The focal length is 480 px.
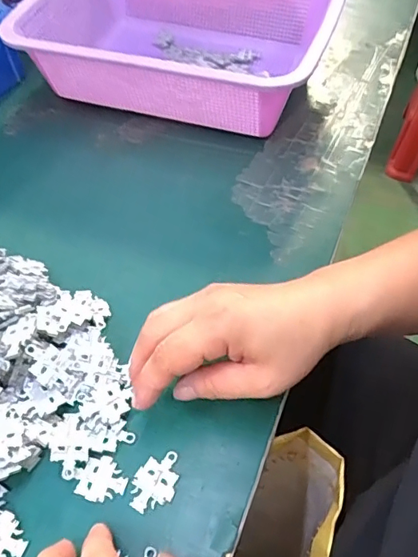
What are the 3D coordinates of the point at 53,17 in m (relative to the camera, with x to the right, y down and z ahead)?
(-0.164, -0.274, 0.506)

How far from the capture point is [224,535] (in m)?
0.27

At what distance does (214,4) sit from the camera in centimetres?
54.8

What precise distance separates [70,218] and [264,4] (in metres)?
0.33

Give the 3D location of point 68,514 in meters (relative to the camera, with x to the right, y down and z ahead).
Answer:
(-0.083, 0.139, 0.279)

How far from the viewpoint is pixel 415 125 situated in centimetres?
139.0

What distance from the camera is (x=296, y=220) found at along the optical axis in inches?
16.06

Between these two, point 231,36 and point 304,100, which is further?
point 231,36

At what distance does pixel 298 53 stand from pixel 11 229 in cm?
37.8

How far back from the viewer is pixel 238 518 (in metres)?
0.27

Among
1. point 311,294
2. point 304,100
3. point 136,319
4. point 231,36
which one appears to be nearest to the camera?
point 311,294

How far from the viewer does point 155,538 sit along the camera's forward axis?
268 millimetres

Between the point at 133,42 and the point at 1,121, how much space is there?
7.24 inches

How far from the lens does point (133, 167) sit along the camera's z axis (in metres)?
0.46

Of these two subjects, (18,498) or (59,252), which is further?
(59,252)

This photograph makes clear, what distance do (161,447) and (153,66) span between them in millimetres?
306

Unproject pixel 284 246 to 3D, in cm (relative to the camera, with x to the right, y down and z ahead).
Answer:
(6.3, -2.7, 39.5)

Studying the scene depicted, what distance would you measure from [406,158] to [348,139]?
3.629ft

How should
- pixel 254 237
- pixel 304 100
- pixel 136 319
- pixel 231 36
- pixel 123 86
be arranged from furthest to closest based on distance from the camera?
1. pixel 231 36
2. pixel 304 100
3. pixel 123 86
4. pixel 254 237
5. pixel 136 319

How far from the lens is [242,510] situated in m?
0.28

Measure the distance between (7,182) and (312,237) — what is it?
28.6 cm

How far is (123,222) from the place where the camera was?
1.365 feet

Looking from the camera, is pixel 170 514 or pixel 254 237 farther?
pixel 254 237
